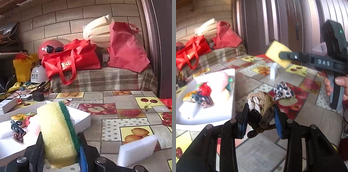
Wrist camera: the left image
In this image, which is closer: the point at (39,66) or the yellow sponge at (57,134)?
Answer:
the yellow sponge at (57,134)
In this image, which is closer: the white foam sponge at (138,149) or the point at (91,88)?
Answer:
the white foam sponge at (138,149)
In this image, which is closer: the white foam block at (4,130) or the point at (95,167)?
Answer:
the point at (95,167)
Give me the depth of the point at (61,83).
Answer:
36.1 inches
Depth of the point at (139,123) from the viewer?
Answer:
14.9 inches
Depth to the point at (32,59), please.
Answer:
43.8 inches
